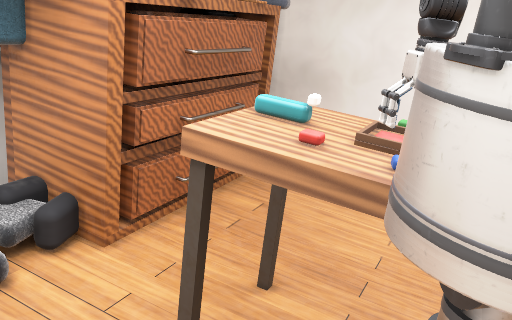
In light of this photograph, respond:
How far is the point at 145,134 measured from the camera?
2081 mm

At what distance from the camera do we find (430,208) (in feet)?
1.761

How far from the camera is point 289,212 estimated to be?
2647 millimetres

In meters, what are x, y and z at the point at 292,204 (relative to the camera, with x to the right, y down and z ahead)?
(0.221, 0.270, 2.760)

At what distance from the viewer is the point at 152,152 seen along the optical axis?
2.226m

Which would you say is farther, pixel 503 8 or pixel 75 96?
pixel 75 96

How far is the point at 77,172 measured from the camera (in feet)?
6.614

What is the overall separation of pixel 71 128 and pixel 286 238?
116.1 cm

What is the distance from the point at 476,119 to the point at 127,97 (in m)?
1.705

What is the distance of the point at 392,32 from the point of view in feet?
13.584

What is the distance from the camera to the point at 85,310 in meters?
1.647

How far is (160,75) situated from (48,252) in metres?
0.914

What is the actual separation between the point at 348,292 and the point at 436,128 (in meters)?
1.567

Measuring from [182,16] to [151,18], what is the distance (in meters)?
0.286

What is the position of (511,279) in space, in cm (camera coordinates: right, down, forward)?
(26.8, 12.5, 47.7)

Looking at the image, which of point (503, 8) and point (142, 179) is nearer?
point (503, 8)

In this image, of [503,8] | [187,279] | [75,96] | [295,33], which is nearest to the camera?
[503,8]

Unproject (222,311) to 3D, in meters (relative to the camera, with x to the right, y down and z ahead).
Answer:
(-0.128, 0.578, 1.736)

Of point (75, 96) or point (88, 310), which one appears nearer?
point (88, 310)

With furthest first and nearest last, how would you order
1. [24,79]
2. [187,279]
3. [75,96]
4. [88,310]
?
[24,79], [75,96], [88,310], [187,279]

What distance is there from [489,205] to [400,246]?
140 millimetres

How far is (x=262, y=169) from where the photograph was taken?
108.7 cm

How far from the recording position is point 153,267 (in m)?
1.954
